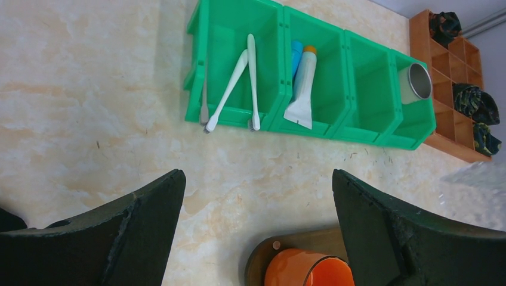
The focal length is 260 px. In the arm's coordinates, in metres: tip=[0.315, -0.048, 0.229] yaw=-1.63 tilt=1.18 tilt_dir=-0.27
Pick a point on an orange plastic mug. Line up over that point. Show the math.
Orange plastic mug: pixel (299, 267)
Going straight down, the gripper lands at: (184, 196)
Gap right in the picture ≈ 0.114 m
Gap up in the picture ≈ -0.080 m
Picture right, in the arm's axes = (cos(yaw), sin(yaw)) = (cos(-1.63), sin(-1.63)) = (-0.059, -0.998)
Picture up, in the arm's axes = (-sin(yaw), cos(yaw)) = (0.998, -0.059)
Move = gap right * picture right + gap up * picture up = 0.114 * (-0.059, -0.998) + (-0.080) * (0.998, -0.059) = (-0.087, -0.109) m
New position = tip + move = (0.315, -0.048) + (-0.087, -0.109) = (0.228, -0.157) m
Length of the move = sqrt((-0.087)^2 + (-0.109)^2) = 0.139 m
Already lined up (within 0.02 m)? 0.139 >= 0.02, so no
